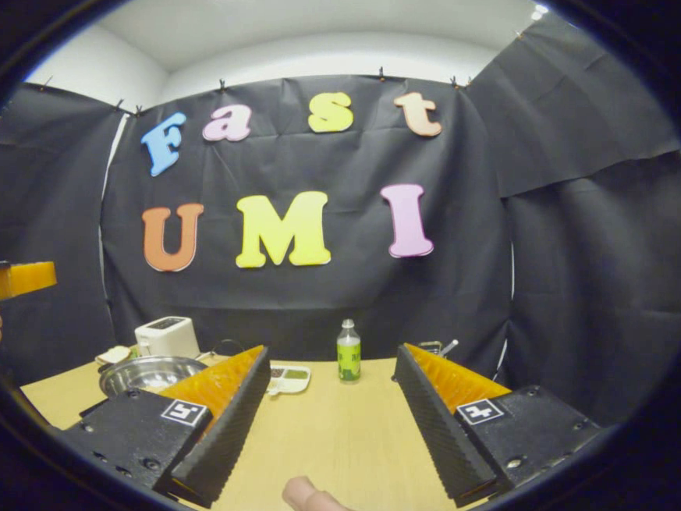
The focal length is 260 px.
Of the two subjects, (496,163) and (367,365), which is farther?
(496,163)

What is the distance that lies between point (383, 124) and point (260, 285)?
934 millimetres

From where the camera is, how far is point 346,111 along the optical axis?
99.7cm

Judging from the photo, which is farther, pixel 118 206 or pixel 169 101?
pixel 169 101

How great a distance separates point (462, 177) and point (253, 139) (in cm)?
90.7

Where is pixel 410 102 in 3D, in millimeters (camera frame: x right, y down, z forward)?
(358, -854, 991)

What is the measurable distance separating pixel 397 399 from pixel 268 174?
0.976m

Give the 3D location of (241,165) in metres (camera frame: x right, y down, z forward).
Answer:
(-0.401, -0.417, 0.907)

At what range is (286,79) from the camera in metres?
0.946

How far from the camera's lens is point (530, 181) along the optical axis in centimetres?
70.7

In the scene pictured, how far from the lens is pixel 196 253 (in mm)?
854

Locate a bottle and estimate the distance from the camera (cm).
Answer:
(349, 351), 59.0 cm

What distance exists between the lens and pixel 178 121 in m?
0.853

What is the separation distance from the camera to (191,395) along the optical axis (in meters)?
0.077

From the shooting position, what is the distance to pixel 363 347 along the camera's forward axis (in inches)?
34.48

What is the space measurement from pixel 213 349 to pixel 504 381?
1.244 m

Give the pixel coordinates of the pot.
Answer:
(152, 374)

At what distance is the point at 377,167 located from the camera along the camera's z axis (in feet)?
3.090

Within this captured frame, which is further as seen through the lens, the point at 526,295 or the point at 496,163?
the point at 496,163
